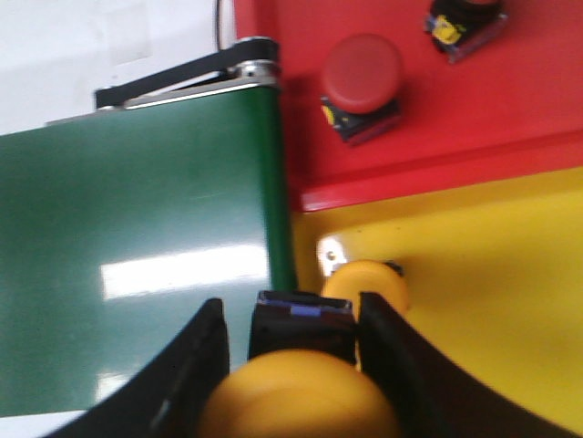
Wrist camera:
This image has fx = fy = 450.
- i need the depth for the red button
Answer in centimeters. Reply in plain English.
- The red button lies at roughly 21 centimetres from the camera.
- Before I do anything, I need to know how wide the red button is. Answer in centimeters. Reply in plain English.
- A grasp on the red button requires a jaw opening of about 4 centimetres.
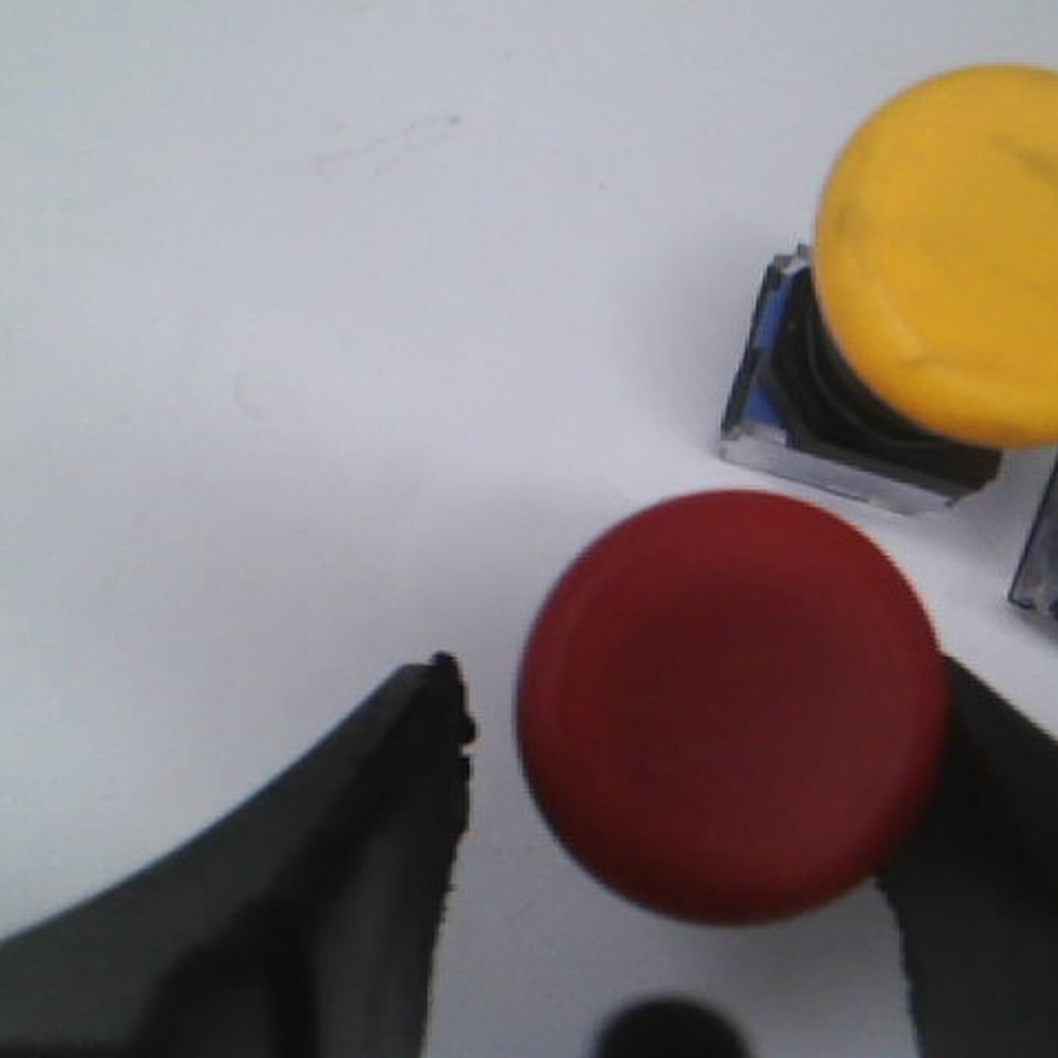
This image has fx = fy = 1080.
- i need the depth for the large red button at pixel <732, 682>
Answer in centimeters. Reply in plain English.
- The large red button at pixel <732, 682> lies at roughly 10 centimetres from the camera.
- Before I do anything, I need to know how wide the large red button at pixel <732, 682> is. Answer in centimeters. Reply in plain English.
- A grasp on the large red button at pixel <732, 682> requires a jaw opening of about 4 centimetres.
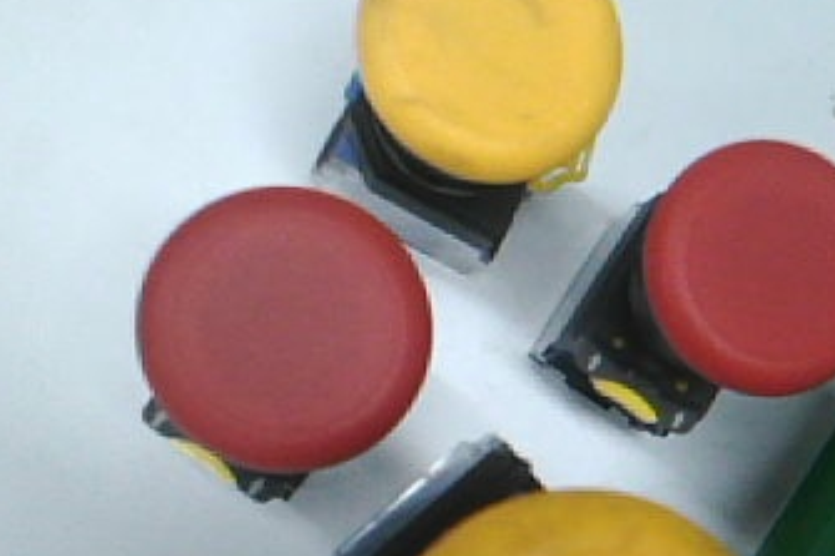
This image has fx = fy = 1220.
- i need the depth for the red button at pixel <282, 312>
Answer in centimeters. Reply in plain English.
- The red button at pixel <282, 312> lies at roughly 16 centimetres from the camera.
